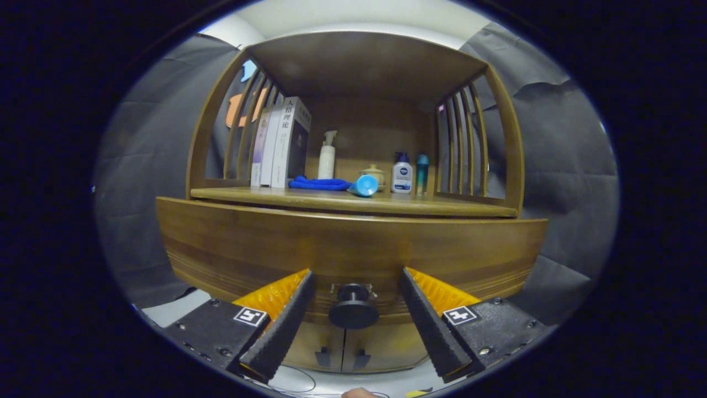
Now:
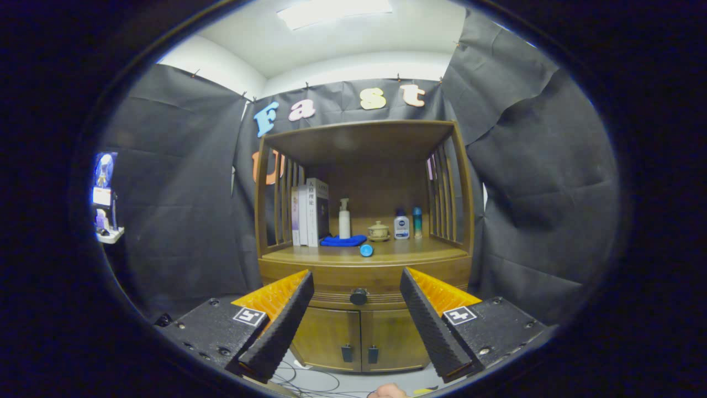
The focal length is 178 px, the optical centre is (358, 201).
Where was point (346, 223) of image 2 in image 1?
[329, 161]
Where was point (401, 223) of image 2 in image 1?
[402, 171]
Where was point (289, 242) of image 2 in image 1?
[244, 180]
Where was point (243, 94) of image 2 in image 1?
[237, 46]
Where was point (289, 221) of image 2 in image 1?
[249, 151]
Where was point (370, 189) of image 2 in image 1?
[365, 127]
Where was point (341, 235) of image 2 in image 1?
[320, 177]
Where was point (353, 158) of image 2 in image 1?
[351, 85]
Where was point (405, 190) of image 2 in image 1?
[409, 135]
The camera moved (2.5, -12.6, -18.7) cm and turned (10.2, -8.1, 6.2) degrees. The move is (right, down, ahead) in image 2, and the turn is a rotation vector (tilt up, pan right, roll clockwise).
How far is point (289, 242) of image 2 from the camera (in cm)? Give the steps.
In image 1: (244, 180)
Lens distortion: too large to triangulate
Depth by eye ≈ 58.6 cm
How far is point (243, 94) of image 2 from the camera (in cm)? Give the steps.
In image 1: (237, 46)
Lens distortion: too large to triangulate
Depth by eye ≈ 114.2 cm
